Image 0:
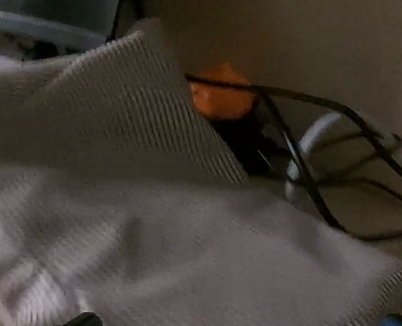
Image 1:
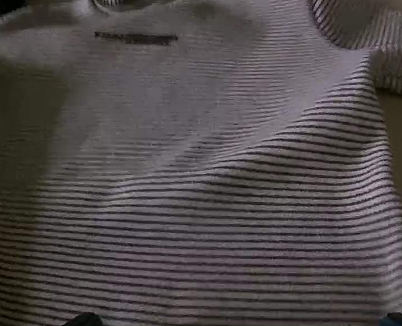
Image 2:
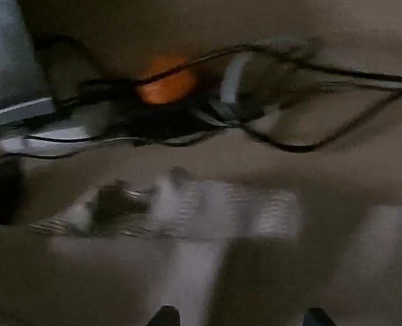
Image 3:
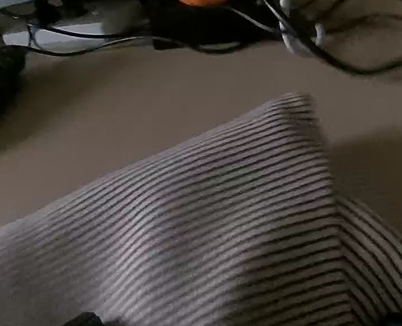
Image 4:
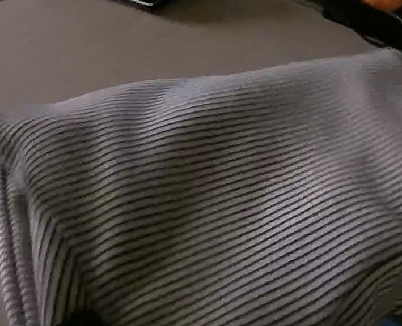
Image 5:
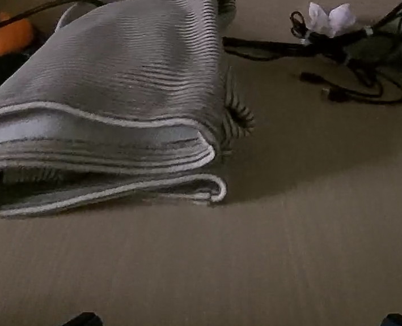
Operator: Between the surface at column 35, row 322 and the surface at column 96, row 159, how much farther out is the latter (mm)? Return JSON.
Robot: {"result_mm": 44}
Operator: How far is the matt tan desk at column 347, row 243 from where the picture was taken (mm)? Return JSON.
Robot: {"result_mm": 198}
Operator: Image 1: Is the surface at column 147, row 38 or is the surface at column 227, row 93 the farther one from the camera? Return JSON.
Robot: {"result": "surface at column 147, row 38"}
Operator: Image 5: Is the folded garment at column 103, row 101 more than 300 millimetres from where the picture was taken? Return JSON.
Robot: {"result": false}
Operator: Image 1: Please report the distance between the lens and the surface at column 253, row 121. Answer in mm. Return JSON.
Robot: {"result_mm": 225}
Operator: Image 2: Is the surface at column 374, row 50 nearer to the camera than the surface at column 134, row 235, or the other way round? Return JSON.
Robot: {"result": "surface at column 134, row 235"}
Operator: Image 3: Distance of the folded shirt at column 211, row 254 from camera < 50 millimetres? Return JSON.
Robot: {"result": false}
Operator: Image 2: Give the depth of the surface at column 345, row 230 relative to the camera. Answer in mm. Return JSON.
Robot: {"result_mm": 249}
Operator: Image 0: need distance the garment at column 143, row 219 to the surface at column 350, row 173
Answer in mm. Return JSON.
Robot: {"result_mm": 203}
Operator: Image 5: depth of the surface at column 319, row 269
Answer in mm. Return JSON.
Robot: {"result_mm": 183}
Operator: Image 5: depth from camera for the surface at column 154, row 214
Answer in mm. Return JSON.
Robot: {"result_mm": 213}
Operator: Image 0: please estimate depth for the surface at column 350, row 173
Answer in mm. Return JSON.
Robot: {"result_mm": 347}
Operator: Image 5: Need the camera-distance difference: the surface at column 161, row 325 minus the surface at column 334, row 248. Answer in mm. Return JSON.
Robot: {"result_mm": -36}
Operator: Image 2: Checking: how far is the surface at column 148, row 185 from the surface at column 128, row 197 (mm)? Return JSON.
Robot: {"result_mm": 42}
